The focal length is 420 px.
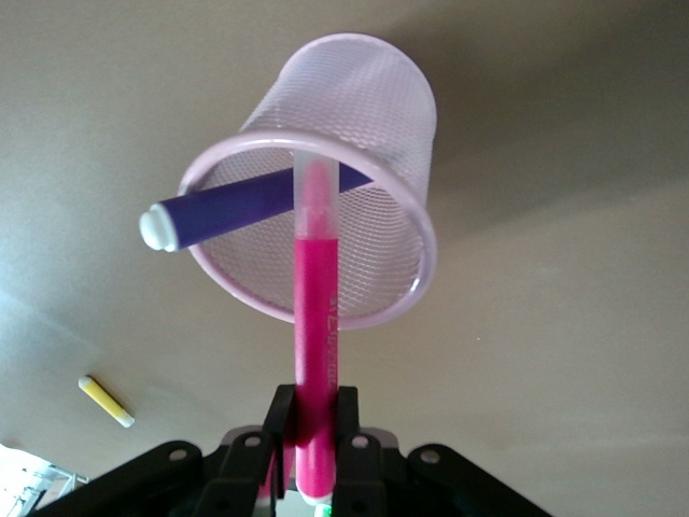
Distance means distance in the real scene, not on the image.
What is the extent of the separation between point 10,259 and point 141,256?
15.0 cm

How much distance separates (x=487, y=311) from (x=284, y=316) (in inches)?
6.82

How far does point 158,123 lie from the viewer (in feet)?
0.78

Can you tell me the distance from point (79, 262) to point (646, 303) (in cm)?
43.0

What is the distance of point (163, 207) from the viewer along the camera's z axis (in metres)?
0.12

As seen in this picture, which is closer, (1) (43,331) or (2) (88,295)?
(2) (88,295)

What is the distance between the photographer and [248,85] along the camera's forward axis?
21.0 cm

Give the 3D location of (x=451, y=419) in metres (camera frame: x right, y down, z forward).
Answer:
(0.105, 0.161, 0.419)

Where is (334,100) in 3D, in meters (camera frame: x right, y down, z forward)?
(-0.004, -0.049, 0.129)

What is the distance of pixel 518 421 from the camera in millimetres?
396

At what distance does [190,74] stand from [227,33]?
0.03 metres

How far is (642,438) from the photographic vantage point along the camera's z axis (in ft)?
1.22

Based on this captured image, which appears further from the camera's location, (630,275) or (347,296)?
(630,275)

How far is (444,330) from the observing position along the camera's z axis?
31.8 cm

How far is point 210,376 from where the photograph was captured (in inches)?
18.32

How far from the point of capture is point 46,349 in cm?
50.9
